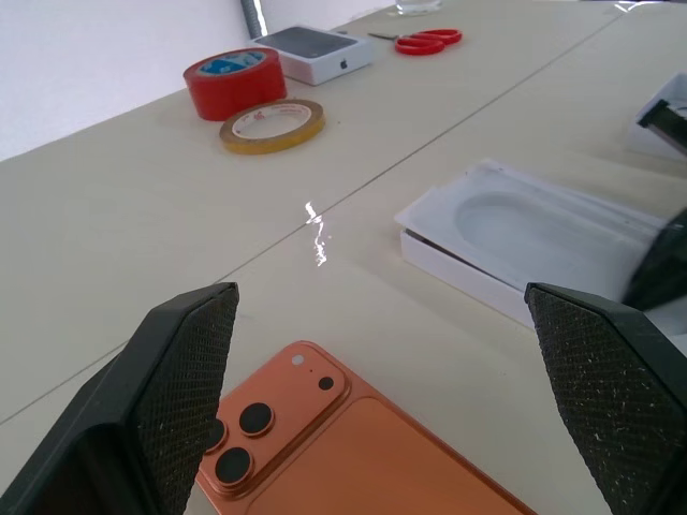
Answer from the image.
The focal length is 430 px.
- what's the gap in depth from the surface at column 307, row 216 to the surface at column 308, row 166
- by 2.2 in
- If you stretched a string from the surface at column 424, row 240 straight to the surface at column 668, row 366, how long would it be?
- I get 7.3 in.
- When you look at this photo, can you tell me which of the two, the surface at column 263, row 229 or the surface at column 172, row 457, is positioned farther away from the camera that took it?
- The surface at column 263, row 229 is further away.
- Is the surface at column 313, row 156 nearer the camera than the surface at column 424, row 240, or is it the reverse?
- The surface at column 424, row 240 is nearer the lens.
